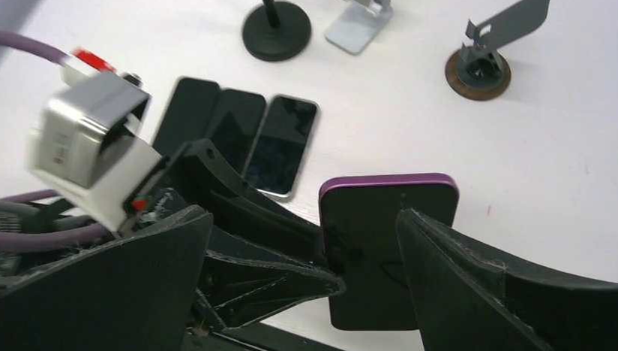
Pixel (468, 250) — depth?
Approx. 93 mm

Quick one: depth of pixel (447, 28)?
Approx. 511 mm

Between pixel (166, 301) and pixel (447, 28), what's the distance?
Approx. 558 mm

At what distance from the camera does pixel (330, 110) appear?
Approx. 477 mm

